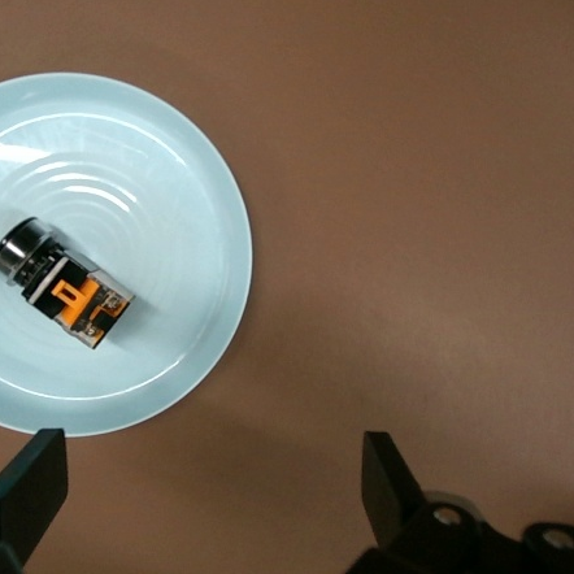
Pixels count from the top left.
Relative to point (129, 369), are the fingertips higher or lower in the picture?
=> lower
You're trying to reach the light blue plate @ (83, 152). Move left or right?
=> left
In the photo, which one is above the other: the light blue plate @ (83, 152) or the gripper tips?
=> the light blue plate @ (83, 152)
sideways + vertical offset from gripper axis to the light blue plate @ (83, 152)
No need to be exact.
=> 8cm to the left; 11cm up
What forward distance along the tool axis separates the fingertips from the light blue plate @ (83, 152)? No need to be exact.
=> about 12cm
